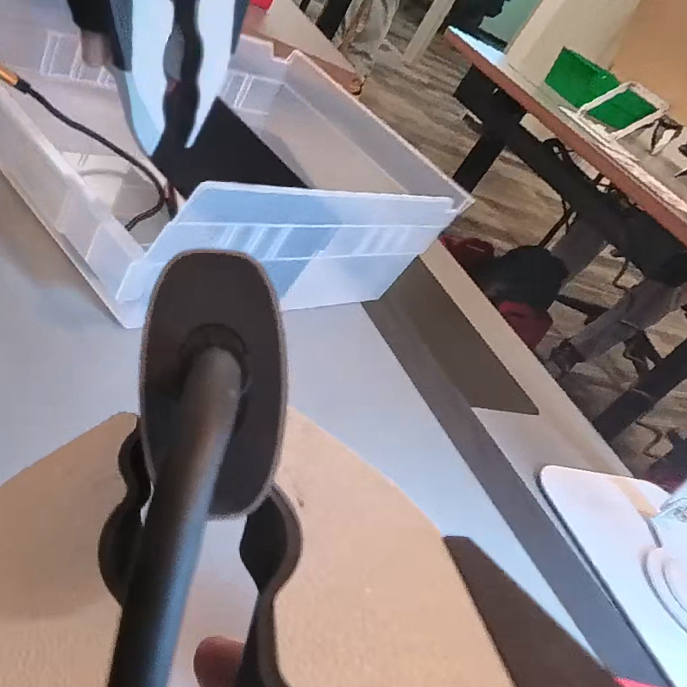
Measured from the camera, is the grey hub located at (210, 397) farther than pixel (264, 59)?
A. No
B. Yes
A.

